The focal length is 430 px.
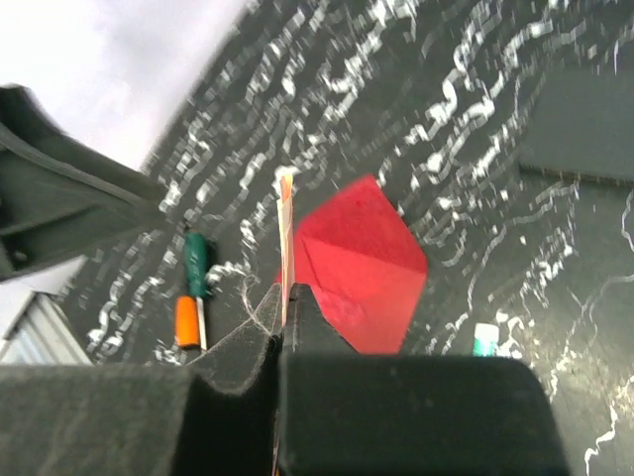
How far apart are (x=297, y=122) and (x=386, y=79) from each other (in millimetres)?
124

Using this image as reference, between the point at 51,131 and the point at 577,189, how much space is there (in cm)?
42.8

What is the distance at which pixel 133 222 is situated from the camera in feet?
0.78

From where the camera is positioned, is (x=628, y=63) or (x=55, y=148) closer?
(x=55, y=148)

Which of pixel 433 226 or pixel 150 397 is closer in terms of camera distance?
pixel 150 397

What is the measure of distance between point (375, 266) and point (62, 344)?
0.50m

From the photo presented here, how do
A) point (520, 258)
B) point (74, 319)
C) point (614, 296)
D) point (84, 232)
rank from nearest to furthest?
1. point (84, 232)
2. point (614, 296)
3. point (520, 258)
4. point (74, 319)

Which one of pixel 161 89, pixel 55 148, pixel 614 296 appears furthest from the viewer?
pixel 161 89

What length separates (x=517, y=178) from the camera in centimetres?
41.5

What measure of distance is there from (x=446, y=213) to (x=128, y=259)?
458 mm

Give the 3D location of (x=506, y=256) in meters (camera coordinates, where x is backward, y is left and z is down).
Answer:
(-0.398, -0.176, 0.017)

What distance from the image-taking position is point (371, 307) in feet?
1.44

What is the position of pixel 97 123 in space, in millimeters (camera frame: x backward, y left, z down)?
(-645, 333, -174)

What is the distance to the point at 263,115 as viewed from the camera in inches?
23.39

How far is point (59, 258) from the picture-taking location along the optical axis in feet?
0.74

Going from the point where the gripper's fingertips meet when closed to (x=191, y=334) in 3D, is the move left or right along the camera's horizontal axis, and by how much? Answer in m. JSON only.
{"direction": "left", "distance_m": 0.140}

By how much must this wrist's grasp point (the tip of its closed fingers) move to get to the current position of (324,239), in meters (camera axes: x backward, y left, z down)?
(-0.340, -0.018, -0.017)

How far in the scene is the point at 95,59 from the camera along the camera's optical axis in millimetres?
604

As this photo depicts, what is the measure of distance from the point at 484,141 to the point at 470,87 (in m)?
0.07

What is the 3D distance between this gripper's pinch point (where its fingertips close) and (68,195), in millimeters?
145

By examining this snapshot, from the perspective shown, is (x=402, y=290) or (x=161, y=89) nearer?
(x=402, y=290)

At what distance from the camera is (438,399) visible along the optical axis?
32 millimetres

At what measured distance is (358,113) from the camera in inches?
20.57

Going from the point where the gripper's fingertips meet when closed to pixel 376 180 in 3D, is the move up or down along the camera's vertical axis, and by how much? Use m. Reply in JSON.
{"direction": "up", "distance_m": 0.083}

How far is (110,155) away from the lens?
684 mm

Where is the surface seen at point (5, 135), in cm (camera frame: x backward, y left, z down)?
(-19.6, 14.5, -4.8)

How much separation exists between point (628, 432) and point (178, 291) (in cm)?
48.9
